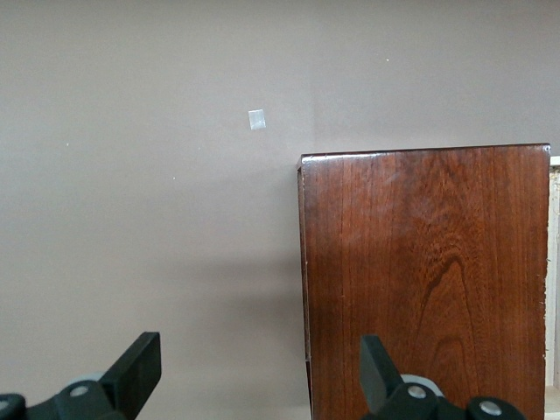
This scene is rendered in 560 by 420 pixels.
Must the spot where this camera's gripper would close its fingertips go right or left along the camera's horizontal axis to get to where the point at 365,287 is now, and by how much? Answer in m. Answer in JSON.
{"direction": "right", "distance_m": 0.097}

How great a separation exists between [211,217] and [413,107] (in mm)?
374

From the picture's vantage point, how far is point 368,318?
0.361m

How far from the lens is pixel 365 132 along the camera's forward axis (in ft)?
1.799

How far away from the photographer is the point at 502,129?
21.54 inches

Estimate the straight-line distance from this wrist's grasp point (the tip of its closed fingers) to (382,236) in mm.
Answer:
224

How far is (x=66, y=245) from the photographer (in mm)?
568

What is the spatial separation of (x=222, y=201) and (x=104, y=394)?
46.1 cm

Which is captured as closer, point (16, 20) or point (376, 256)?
point (376, 256)

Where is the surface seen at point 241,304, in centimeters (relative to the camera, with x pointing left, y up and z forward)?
(7.1, -15.5, 57.6)

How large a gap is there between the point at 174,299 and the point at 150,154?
9.71 inches

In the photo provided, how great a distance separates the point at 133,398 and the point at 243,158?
0.457 m

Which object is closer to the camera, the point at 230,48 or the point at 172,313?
the point at 230,48

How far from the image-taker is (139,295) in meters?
0.575

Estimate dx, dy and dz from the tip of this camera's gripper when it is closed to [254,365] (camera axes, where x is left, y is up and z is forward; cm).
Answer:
(3.9, -20.1, 42.2)

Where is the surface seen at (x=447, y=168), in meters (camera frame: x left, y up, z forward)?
(-0.169, 0.047, 0.346)

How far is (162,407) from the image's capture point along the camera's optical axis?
0.594 m

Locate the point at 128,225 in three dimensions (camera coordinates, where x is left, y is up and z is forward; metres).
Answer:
(0.258, -0.019, 0.564)

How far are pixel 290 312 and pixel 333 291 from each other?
239mm

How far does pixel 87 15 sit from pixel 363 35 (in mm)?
438

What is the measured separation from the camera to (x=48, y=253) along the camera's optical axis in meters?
0.570

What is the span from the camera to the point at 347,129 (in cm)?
54.8

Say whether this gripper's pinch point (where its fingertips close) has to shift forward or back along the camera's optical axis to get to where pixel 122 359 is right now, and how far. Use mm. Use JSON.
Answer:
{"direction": "back", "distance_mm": 39}

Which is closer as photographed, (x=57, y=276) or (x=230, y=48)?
(x=230, y=48)

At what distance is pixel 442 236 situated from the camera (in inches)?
13.87
